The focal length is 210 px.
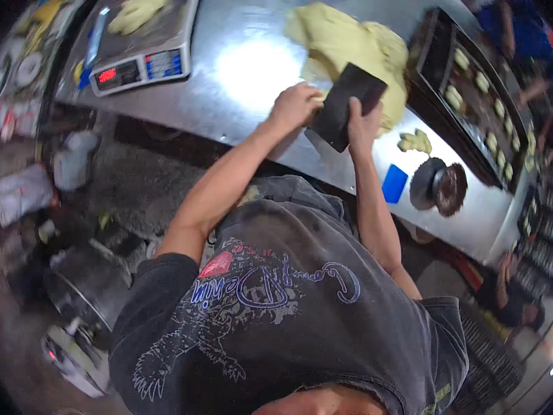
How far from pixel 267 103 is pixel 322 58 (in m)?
0.199

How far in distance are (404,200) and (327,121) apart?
424 millimetres

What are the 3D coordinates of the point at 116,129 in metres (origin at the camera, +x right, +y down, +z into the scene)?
(-1.175, -0.573, 1.148)

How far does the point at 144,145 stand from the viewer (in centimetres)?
122.4

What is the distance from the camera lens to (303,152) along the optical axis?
579 millimetres

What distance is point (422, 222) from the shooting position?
2.273 ft

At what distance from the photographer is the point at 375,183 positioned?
386 millimetres

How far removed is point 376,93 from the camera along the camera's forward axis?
1.249 feet

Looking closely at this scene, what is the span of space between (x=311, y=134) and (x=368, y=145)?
0.682 ft

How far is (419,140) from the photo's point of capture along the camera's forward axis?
0.563 metres

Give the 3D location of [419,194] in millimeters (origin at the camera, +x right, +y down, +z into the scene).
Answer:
(520, -49, 645)

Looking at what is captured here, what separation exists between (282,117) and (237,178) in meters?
0.143

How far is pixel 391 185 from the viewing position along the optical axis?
0.627 metres

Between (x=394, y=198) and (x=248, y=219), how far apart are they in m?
0.549

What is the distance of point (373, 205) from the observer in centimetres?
39.0

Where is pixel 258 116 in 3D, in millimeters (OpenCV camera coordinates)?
(-49, -246, 537)

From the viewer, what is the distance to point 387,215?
385mm

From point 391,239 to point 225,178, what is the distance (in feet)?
1.052
